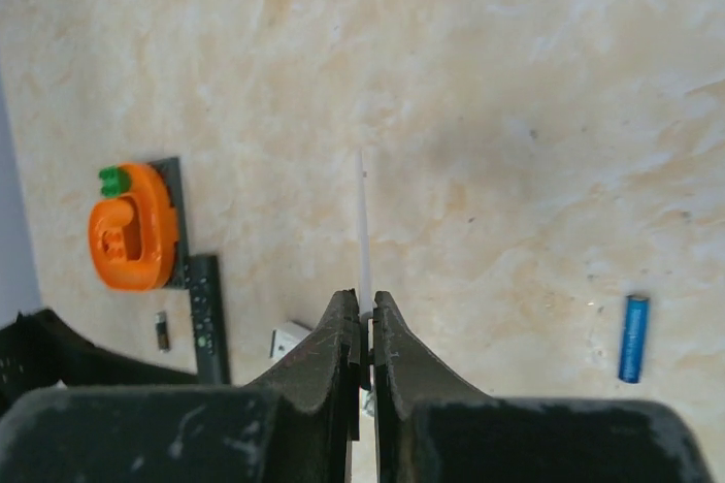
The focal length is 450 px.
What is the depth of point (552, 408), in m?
0.03
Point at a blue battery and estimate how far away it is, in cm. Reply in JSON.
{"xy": [637, 302], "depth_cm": 21.6}
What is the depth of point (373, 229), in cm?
30.9
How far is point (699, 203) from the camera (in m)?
0.20
